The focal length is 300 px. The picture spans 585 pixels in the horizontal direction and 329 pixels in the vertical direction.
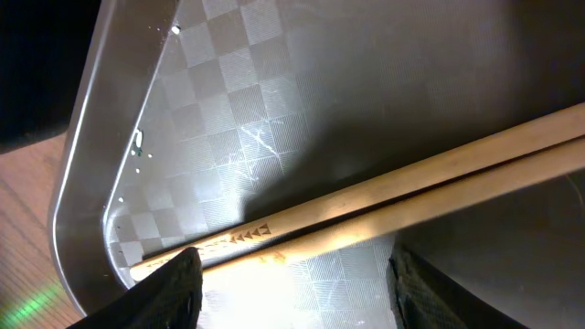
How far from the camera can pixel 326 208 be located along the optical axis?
97 mm

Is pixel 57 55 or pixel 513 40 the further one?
pixel 57 55

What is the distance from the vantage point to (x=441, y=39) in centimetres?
8.2

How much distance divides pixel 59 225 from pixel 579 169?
0.184 meters

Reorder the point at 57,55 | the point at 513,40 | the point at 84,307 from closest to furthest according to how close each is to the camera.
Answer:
the point at 513,40 < the point at 57,55 < the point at 84,307

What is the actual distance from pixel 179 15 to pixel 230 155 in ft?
0.170

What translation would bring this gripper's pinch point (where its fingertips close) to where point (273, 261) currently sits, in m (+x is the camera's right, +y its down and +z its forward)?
(-0.006, 0.001, 0.013)

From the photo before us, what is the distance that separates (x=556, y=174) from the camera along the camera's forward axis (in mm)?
77

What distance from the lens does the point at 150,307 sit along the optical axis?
61mm

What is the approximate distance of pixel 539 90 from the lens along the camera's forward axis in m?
0.078

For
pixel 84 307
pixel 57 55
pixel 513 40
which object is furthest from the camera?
pixel 84 307

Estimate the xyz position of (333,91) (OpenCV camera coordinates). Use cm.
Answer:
(1.4, -2.2, 9.4)

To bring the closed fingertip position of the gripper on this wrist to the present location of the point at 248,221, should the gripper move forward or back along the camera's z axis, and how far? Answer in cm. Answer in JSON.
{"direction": "forward", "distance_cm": 1.9}

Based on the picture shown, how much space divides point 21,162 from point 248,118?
130 mm

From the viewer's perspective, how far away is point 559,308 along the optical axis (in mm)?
89

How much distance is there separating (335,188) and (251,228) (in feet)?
0.112

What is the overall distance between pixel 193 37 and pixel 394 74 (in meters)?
0.069

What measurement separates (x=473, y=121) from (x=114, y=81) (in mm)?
120

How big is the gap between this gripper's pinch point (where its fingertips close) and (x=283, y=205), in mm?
24

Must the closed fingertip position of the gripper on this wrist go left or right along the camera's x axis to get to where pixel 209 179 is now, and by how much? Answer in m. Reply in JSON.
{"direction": "left", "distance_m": 0.031}

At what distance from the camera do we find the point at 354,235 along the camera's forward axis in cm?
9.7

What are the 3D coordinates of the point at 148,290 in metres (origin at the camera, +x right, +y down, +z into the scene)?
(-0.031, 0.028, 0.065)

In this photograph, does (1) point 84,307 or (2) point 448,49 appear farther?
(1) point 84,307

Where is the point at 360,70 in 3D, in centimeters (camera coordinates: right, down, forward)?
(2.1, -2.8, 9.0)

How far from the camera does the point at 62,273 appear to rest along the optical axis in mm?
131

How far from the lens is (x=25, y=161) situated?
14.7cm
